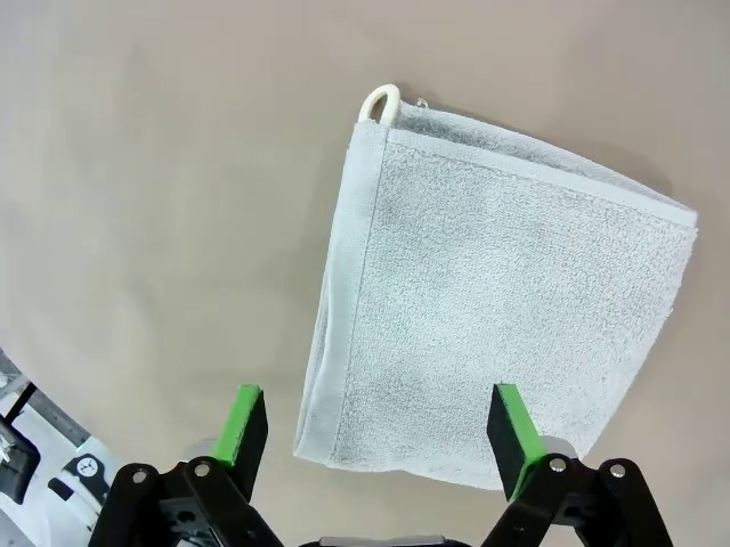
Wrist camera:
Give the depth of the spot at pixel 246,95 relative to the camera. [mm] 205 millimetres
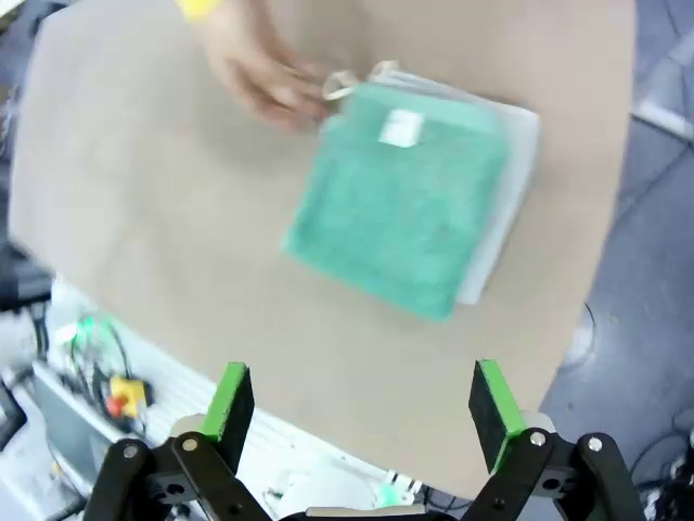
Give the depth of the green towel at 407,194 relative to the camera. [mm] 332 millimetres
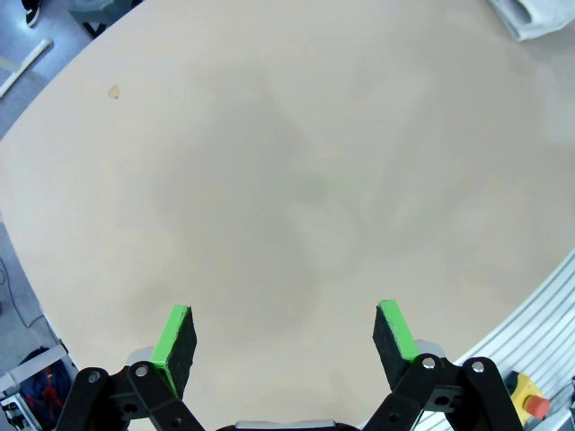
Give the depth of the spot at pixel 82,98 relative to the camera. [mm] 337 millimetres
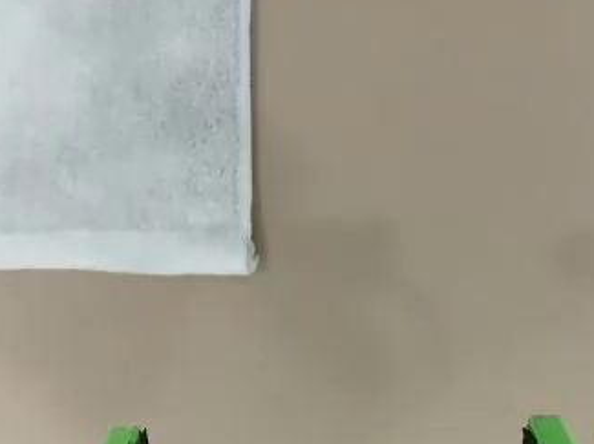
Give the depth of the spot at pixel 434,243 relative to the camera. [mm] 276 millimetres
